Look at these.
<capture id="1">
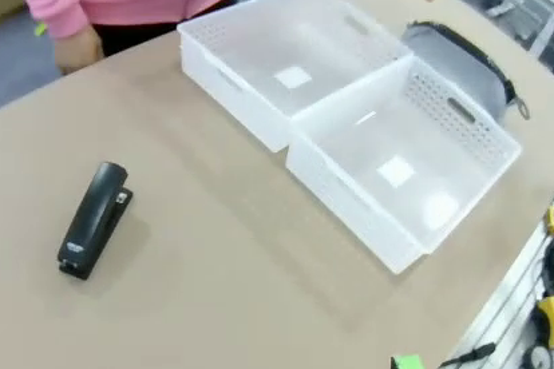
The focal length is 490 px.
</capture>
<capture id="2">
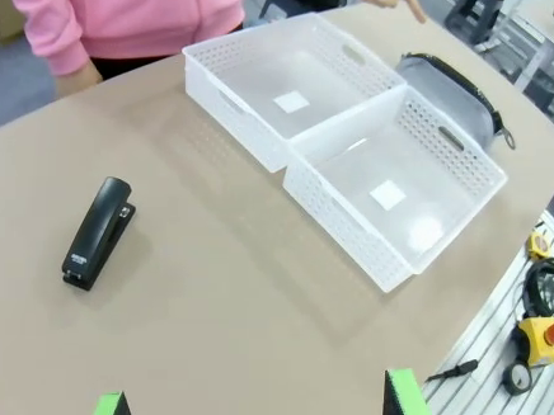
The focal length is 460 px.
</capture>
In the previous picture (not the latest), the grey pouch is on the right.
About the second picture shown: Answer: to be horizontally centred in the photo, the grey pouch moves left.
